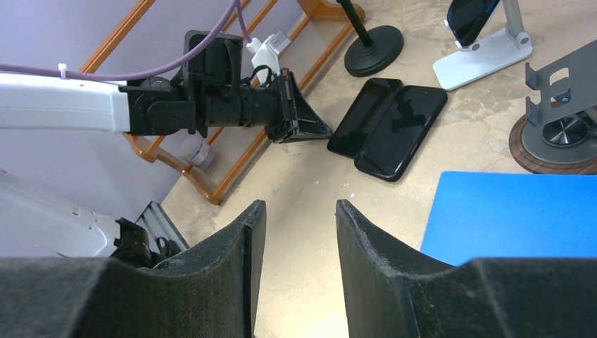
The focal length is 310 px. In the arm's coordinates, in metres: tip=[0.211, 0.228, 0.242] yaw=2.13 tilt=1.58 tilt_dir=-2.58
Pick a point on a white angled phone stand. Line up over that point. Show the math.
White angled phone stand: at (504, 48)
Going straight down, the gripper lands at: (437, 311)
Offset right in the image: about 0.171 m
Offset up in the image: about 0.293 m
Image right, in the arm's axes = (cos(yaw), sin(yaw)) = (cos(2.13), sin(2.13)) = (-0.531, 0.848)
Image up, in the arm's axes = (-sin(yaw), cos(yaw)) = (-0.848, -0.531)
Move = offset right * image right + offset up * image up = 0.171 * (-0.531, 0.848) + 0.293 * (-0.848, -0.531) = (-0.339, -0.011) m
New position = tip + move = (0.211, 0.228) + (-0.339, -0.011) = (-0.128, 0.217) m
Length of the move = sqrt((-0.339)^2 + (-0.011)^2) = 0.339 m
Lined up before the move (within 0.02 m)? 0.339 >= 0.02, so no
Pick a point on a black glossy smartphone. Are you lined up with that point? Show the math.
Black glossy smartphone: at (386, 154)
Going straight down, the gripper lands at: (437, 311)
Offset right in the image: about -0.010 m
Offset up in the image: about 0.200 m
Image right, in the arm's axes = (cos(yaw), sin(yaw)) = (cos(2.13), sin(2.13)) = (-0.531, 0.848)
Image up, in the arm's axes = (-sin(yaw), cos(yaw)) = (-0.848, -0.531)
Move = offset right * image right + offset up * image up = -0.010 * (-0.531, 0.848) + 0.200 * (-0.848, -0.531) = (-0.164, -0.115) m
New position = tip + move = (0.211, 0.228) + (-0.164, -0.115) = (0.047, 0.113) m
Length of the move = sqrt((-0.164)^2 + (-0.115)^2) = 0.200 m
Lined up (within 0.02 m)? 0.200 >= 0.02, so no
